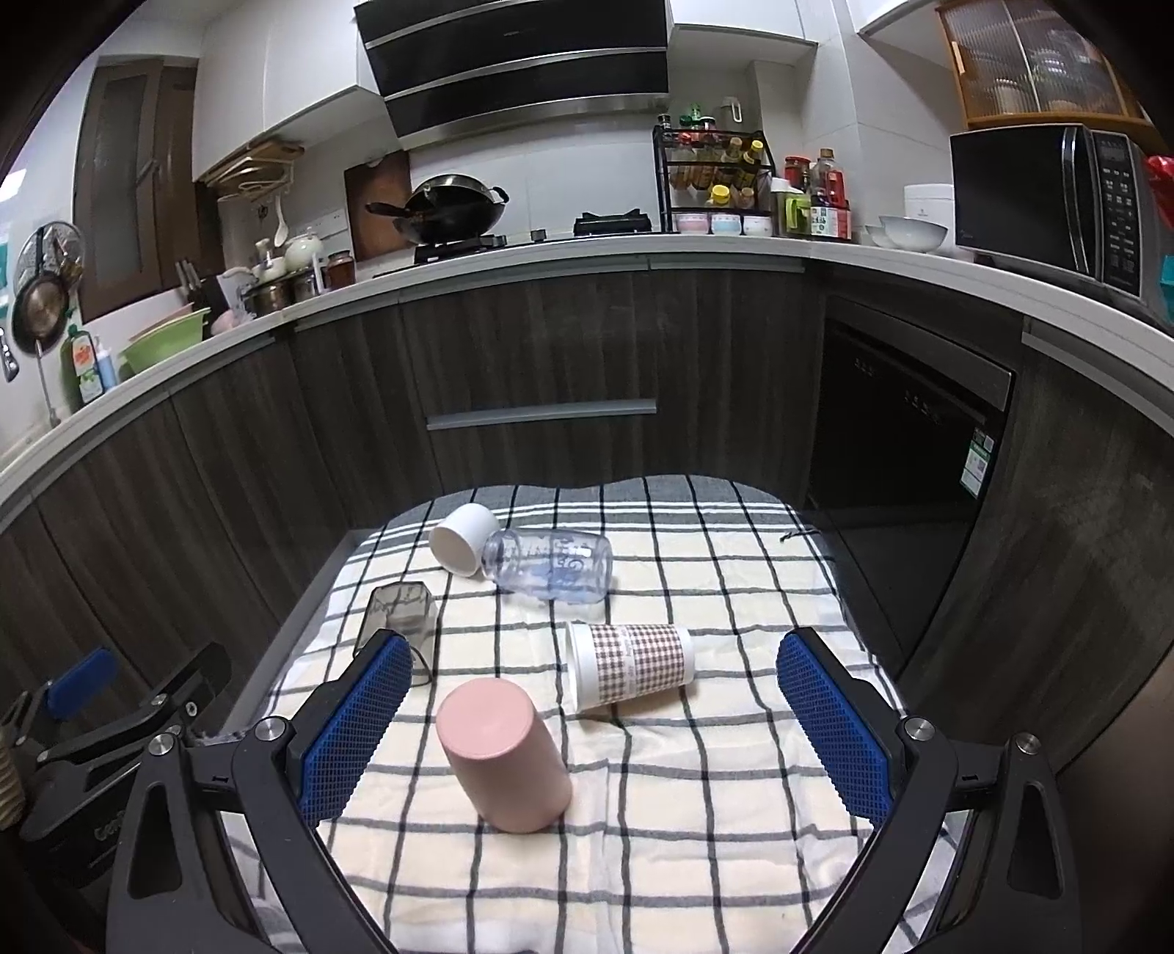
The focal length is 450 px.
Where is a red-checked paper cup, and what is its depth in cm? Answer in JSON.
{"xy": [617, 664], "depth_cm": 31.0}
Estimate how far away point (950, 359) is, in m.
0.450
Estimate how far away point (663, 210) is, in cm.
118.5
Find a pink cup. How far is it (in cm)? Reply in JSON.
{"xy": [503, 756], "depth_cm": 20.6}
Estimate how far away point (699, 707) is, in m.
0.328
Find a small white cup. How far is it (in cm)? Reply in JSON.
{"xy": [458, 538], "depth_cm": 46.1}
